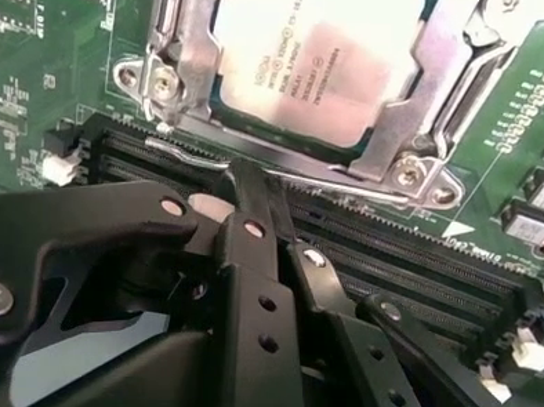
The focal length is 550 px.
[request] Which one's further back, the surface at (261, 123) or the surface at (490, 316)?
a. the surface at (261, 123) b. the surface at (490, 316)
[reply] b
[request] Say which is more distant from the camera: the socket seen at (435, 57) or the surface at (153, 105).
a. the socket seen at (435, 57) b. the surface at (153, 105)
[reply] b
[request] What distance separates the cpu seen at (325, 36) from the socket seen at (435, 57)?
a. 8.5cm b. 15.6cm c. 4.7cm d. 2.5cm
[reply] d
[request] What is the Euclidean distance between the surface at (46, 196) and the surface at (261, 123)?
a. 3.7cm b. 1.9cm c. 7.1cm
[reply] c
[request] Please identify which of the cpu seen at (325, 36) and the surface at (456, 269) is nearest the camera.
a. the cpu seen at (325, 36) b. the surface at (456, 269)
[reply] a
